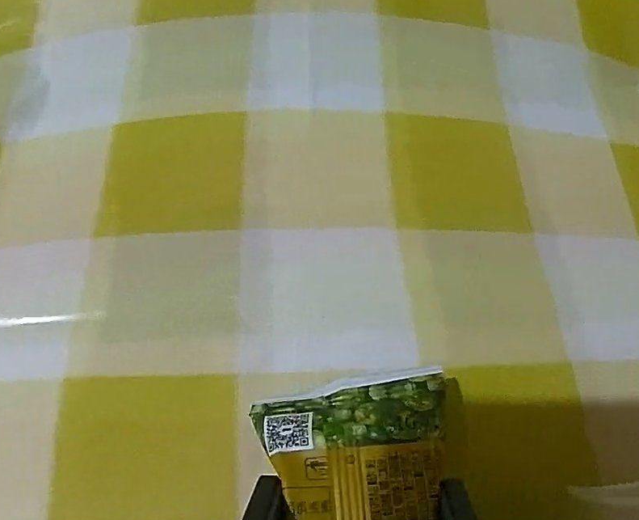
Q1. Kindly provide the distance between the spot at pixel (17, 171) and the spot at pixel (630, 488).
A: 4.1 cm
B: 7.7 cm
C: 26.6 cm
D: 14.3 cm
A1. C

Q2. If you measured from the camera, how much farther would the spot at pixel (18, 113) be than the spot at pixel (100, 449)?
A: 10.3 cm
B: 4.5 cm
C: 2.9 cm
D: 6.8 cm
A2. D

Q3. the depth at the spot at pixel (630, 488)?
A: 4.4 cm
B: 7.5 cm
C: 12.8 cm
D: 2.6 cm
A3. C

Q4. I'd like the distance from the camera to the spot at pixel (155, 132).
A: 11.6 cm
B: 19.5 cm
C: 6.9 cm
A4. B

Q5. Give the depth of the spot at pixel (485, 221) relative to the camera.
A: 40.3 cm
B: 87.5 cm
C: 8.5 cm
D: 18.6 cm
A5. D

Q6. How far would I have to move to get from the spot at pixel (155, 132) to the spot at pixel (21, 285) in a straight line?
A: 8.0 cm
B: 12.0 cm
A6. A

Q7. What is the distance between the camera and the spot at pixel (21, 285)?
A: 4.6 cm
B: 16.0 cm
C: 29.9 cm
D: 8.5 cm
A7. B

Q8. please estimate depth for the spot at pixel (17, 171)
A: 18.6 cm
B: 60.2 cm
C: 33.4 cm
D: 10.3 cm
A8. A

